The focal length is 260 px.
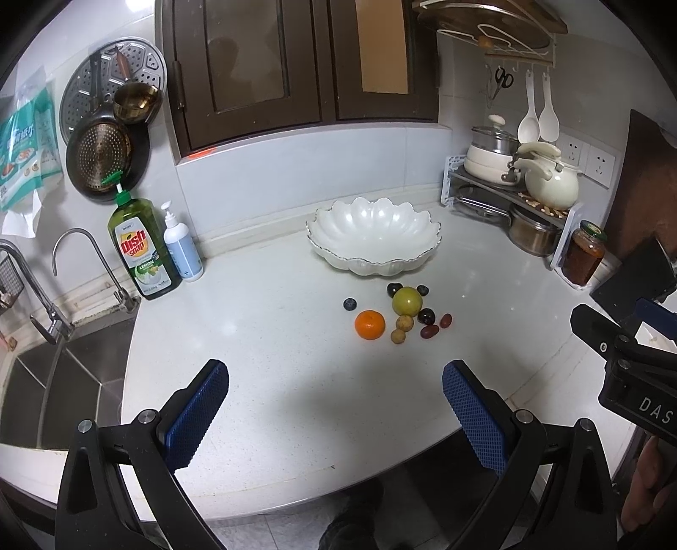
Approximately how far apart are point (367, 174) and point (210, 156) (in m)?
0.406

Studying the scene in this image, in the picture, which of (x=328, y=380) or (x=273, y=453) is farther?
(x=328, y=380)

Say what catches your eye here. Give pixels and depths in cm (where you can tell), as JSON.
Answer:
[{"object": "larger yellow-green fruit", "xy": [407, 301], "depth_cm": 39.5}, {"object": "pump bottle", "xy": [181, 247], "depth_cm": 47.5}, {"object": "orange", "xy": [370, 324], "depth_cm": 37.7}, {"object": "white counter", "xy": [262, 339], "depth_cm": 40.3}, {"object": "dark plum", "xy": [426, 316], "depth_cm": 39.3}, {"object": "sink", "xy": [63, 381]}]

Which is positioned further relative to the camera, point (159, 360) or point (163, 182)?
point (163, 182)

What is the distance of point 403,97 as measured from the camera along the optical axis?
1.967ft

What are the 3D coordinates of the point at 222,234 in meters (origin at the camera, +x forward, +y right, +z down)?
(0.597, -0.282, -0.133)

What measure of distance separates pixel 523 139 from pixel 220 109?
0.766 meters

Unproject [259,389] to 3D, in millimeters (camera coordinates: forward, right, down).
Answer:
(335, -107, 142)

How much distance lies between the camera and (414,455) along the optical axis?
0.825 feet

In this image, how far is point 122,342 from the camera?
0.418 meters

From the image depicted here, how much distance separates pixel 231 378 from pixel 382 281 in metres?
0.319

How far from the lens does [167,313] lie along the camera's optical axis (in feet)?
1.506

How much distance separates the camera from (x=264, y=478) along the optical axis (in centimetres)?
23.7

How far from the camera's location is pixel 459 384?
9.2 cm

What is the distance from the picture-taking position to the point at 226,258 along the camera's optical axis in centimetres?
59.2

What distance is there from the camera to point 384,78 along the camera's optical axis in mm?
553

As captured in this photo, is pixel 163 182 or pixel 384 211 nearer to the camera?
pixel 163 182

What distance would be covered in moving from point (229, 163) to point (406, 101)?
53.8 cm
